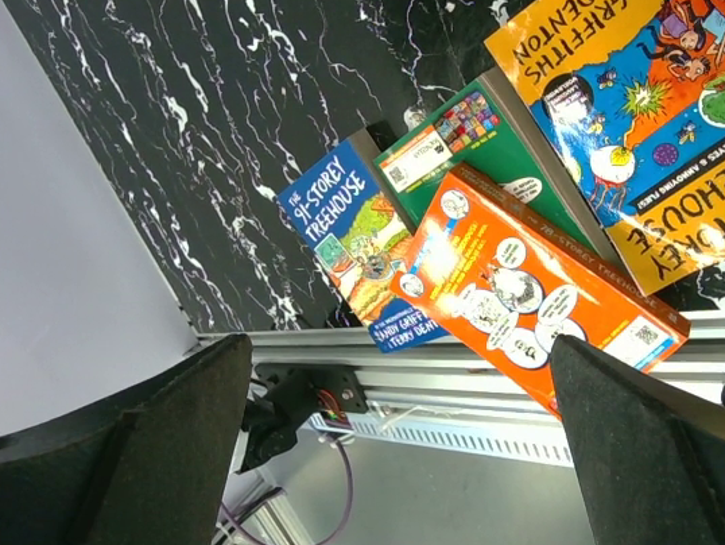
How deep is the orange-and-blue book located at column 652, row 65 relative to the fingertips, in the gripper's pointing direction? Still 202 mm.
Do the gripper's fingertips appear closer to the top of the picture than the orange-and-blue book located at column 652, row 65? Nope.
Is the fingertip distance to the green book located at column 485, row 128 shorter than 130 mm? nope
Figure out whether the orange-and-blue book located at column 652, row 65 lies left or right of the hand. The orange-and-blue book located at column 652, row 65? right.
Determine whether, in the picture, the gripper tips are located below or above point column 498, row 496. In the picture, the gripper tips are above point column 498, row 496.
